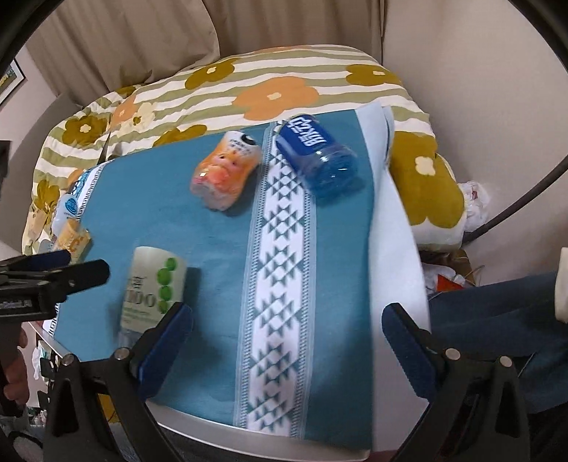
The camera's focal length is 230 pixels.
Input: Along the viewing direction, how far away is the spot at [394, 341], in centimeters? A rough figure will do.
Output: Approx. 9 centimeters
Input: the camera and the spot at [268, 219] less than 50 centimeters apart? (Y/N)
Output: Y
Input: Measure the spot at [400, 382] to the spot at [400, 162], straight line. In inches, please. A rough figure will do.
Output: Approx. 15 inches
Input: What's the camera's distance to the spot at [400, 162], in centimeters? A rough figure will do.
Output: Approx. 38 centimeters
